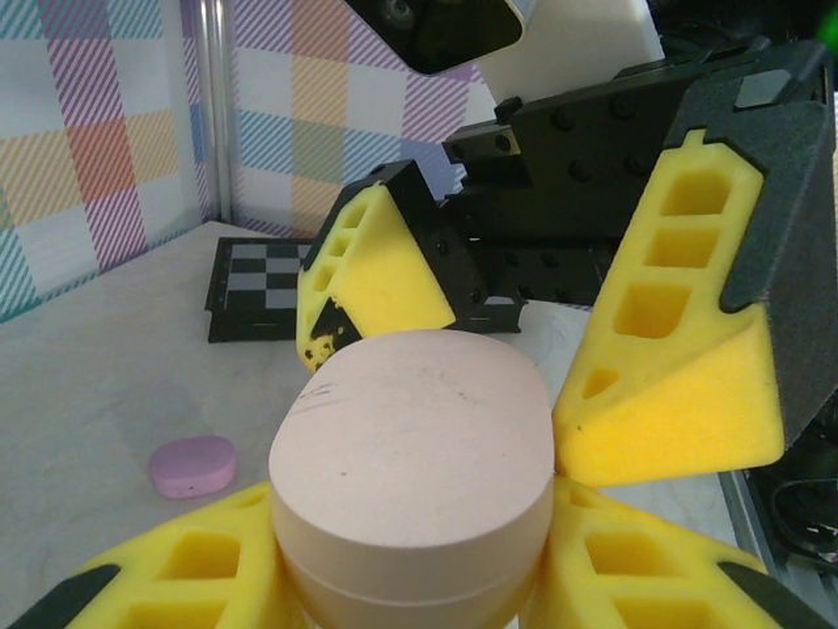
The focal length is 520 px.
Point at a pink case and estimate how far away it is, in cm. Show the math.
Pixel: (413, 447)
Edges: (271, 479), (553, 479)
Size in pixels = 553 - 271 = 282 px
Real size ≈ 3.4 cm
Distance from the camera = focal length * real size / size in pixels = 520 * 3.4 / 282 = 6.3 cm
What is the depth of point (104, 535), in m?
0.338
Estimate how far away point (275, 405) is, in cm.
46.5
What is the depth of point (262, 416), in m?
0.453
